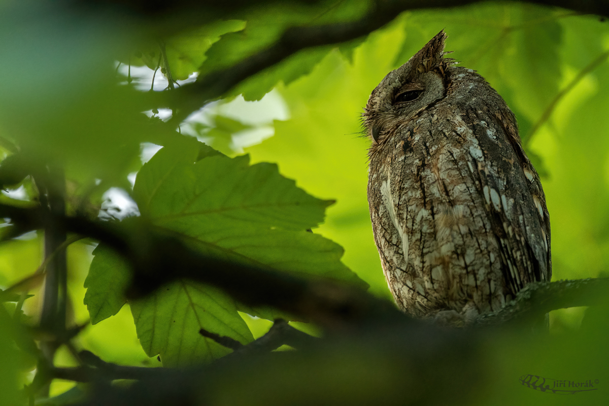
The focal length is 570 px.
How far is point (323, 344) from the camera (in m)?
0.263
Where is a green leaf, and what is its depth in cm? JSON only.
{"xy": [216, 231], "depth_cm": 30.7}
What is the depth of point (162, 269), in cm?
27.0
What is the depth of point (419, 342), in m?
0.278
